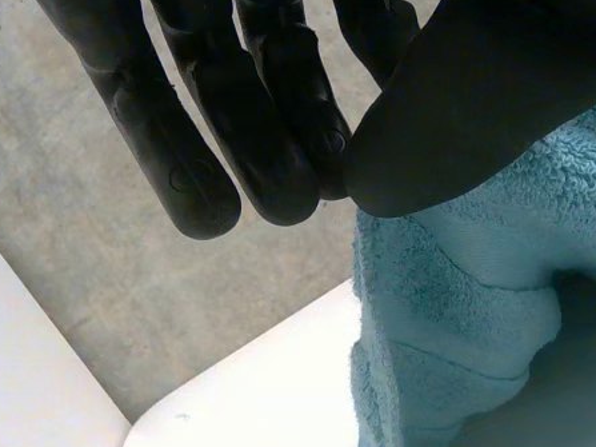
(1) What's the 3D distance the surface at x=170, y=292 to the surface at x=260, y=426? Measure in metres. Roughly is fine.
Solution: 0.26
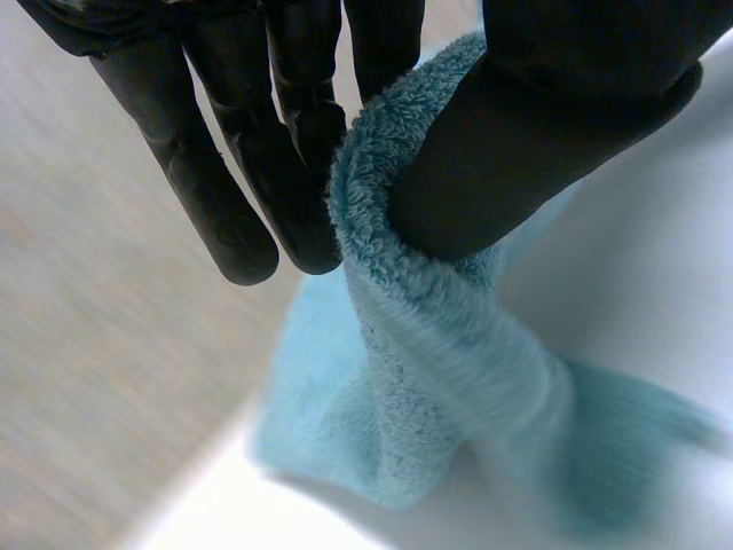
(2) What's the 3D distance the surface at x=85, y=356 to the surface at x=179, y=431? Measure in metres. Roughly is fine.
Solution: 0.17
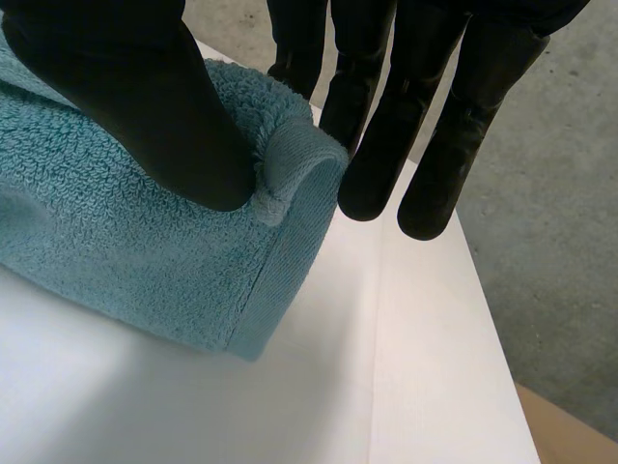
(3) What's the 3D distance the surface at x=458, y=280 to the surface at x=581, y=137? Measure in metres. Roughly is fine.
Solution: 0.43
